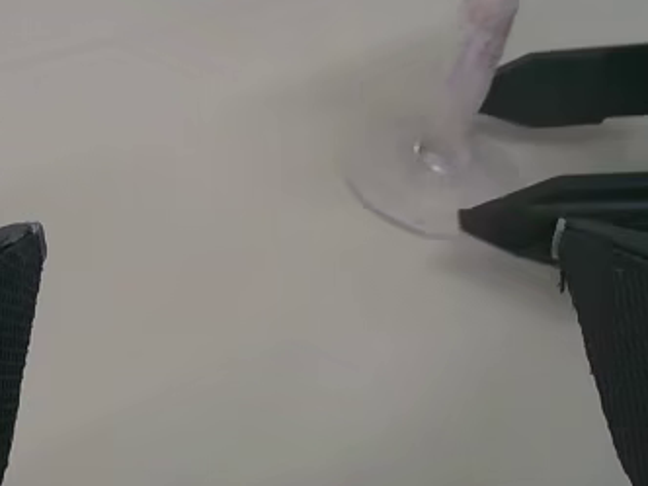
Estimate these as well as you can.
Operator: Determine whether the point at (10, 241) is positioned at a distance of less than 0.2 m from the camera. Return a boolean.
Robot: true
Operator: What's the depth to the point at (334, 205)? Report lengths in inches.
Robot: 10.2
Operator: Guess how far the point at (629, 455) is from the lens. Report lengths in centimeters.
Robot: 9.2
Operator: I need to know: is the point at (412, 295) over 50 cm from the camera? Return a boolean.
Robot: false
